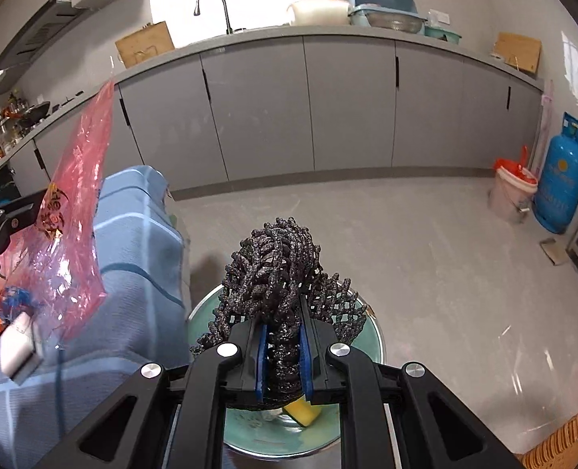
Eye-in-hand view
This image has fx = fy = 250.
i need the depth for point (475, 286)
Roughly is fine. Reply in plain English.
The camera is separated from point (475, 286) by 68 cm.

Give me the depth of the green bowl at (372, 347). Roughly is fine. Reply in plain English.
The depth at the green bowl at (372, 347) is 22 cm.

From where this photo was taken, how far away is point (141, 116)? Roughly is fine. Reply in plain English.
The distance between the lens and point (141, 116) is 92 cm.

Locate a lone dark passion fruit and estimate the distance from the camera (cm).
There isn't a lone dark passion fruit in this view.

